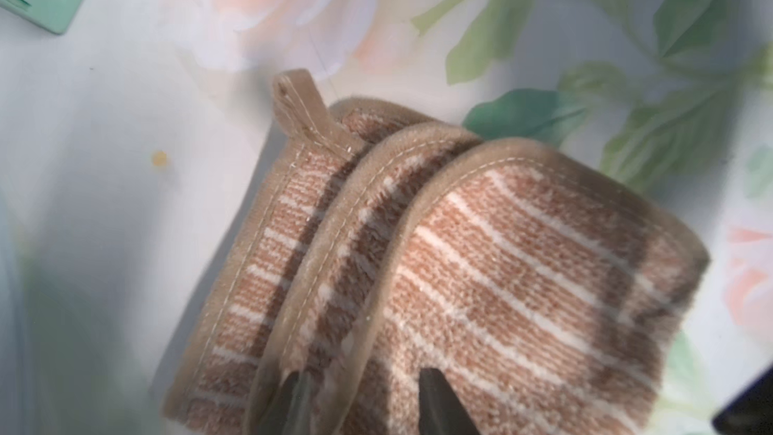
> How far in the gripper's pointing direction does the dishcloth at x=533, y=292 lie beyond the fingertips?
The gripper's remaining advance to be level with the dishcloth at x=533, y=292 is 0.02 m.
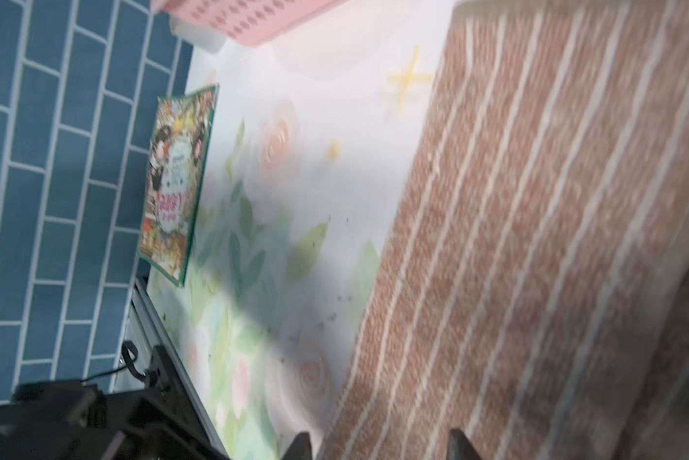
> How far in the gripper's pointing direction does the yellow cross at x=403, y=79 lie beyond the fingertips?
The gripper's remaining advance to be level with the yellow cross at x=403, y=79 is 0.13 m.
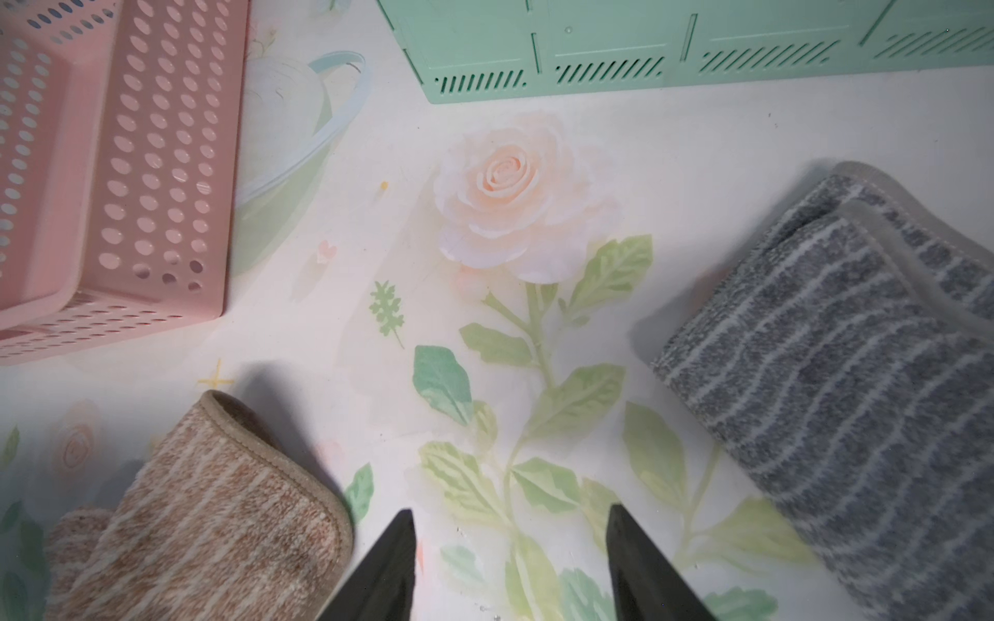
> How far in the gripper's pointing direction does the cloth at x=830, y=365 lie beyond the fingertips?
The gripper's remaining advance to be level with the cloth at x=830, y=365 is 0.06 m.
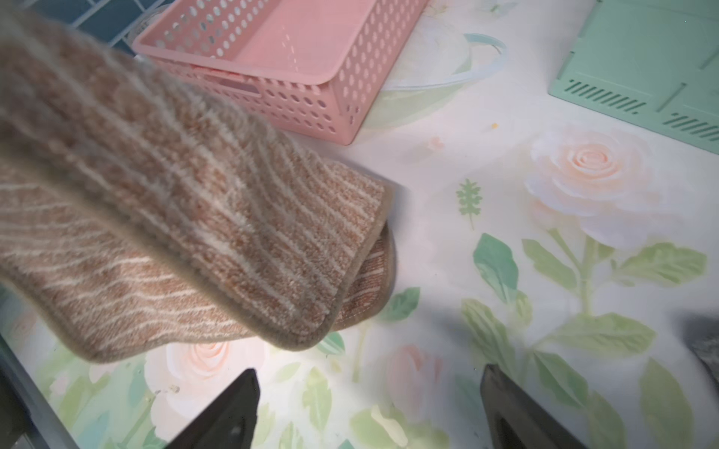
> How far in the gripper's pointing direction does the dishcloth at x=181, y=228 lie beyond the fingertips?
The gripper's remaining advance to be level with the dishcloth at x=181, y=228 is 0.03 m.
